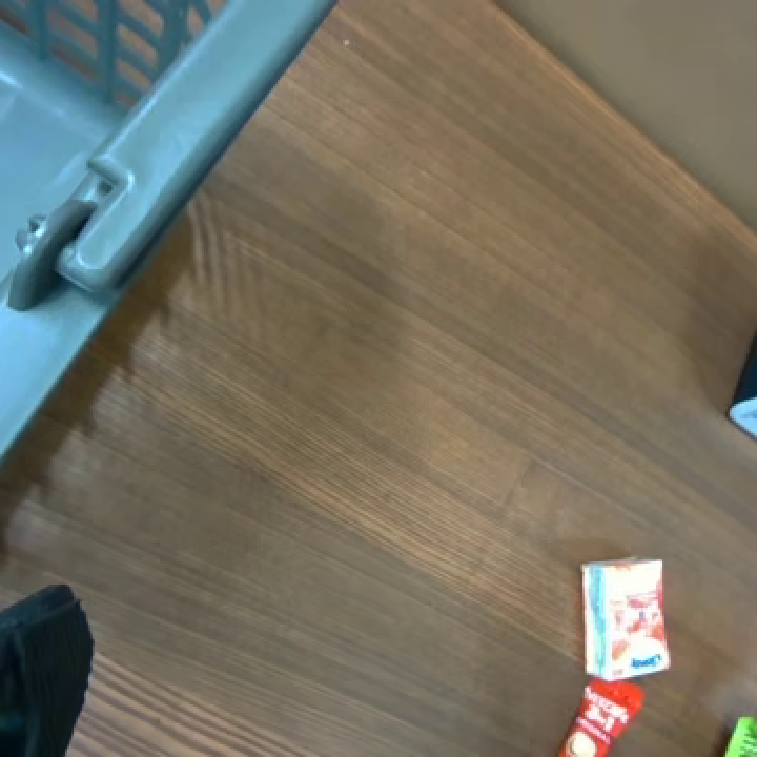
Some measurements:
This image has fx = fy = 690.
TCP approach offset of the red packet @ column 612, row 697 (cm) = 24.1
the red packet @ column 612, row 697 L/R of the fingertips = right
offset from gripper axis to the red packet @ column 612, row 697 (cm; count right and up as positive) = [12.0, -31.3]
